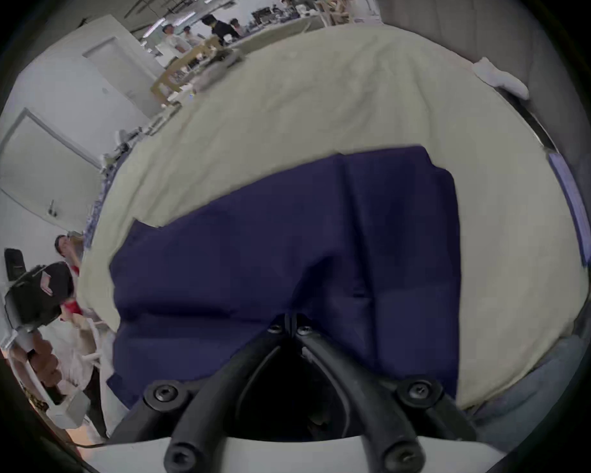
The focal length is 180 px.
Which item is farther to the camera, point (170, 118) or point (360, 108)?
point (170, 118)

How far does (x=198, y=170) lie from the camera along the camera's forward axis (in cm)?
22.8

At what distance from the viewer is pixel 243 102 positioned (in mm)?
266

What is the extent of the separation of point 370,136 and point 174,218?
255 mm

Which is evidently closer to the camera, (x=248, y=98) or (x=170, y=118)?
(x=248, y=98)

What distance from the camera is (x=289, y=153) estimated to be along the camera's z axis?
0.18 metres

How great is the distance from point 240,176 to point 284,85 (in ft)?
0.68

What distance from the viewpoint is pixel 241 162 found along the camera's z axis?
19.9cm

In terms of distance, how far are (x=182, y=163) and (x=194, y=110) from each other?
0.25 meters

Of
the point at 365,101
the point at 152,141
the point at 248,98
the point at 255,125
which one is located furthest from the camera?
the point at 152,141

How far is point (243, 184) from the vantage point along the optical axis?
18.3 cm

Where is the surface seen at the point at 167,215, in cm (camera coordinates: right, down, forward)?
(-18.3, -2.9, 21.9)

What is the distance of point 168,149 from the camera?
0.32 metres

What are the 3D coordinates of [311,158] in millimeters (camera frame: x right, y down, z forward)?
(16, -76, 166)

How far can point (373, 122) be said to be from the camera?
15.9 centimetres

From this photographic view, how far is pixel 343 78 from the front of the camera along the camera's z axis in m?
0.21

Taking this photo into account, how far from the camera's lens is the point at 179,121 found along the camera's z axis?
0.38m

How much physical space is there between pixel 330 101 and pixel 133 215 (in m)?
0.41

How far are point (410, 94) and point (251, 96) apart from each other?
26.7 cm

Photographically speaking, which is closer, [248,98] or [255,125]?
[255,125]

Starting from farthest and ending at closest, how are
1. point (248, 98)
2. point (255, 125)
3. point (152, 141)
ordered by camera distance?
point (152, 141), point (248, 98), point (255, 125)

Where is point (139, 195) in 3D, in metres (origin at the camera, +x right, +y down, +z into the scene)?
(-0.338, -0.090, 0.296)

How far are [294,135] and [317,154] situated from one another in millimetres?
46
